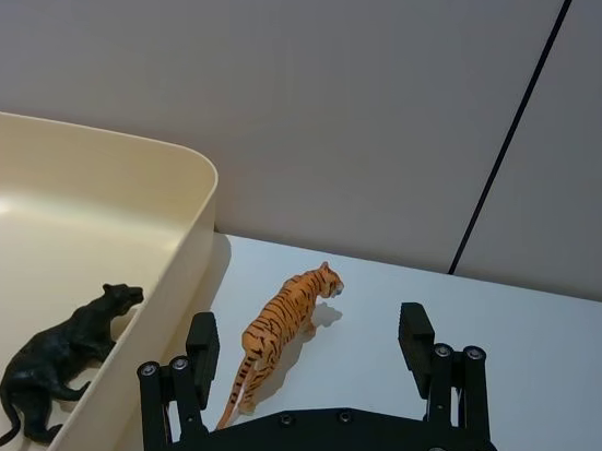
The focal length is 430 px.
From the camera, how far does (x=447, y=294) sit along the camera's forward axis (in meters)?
0.349

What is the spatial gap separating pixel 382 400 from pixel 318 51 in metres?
0.230

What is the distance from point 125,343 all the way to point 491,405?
0.233 metres

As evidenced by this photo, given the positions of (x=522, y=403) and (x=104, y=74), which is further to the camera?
(x=104, y=74)

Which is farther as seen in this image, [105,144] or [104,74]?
[105,144]

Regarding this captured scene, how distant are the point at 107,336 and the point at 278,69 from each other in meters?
0.205

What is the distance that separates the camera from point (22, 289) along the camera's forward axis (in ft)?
0.998

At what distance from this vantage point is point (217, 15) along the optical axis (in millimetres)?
272

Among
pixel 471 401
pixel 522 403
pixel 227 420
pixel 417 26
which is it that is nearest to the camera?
pixel 471 401

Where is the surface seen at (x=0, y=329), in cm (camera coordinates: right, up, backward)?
(-19.9, -6.9, -28.0)

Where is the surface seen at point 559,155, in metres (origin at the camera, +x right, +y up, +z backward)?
(0.179, 0.048, -0.297)

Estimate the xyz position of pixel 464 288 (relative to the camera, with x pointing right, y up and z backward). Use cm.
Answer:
(13.5, -5.2, -35.6)

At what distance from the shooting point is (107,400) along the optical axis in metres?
0.194

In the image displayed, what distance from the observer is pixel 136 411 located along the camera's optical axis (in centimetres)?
23.8

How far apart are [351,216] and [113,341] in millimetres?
199

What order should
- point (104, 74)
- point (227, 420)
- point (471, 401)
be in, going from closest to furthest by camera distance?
1. point (471, 401)
2. point (227, 420)
3. point (104, 74)

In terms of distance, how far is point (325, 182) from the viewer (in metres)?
0.339

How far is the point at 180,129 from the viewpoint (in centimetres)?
32.9

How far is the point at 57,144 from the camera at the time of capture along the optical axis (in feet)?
1.110

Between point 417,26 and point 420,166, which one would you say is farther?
point 420,166

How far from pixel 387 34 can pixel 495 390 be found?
246 millimetres

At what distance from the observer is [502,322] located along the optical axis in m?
0.332

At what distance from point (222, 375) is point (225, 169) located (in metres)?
0.159
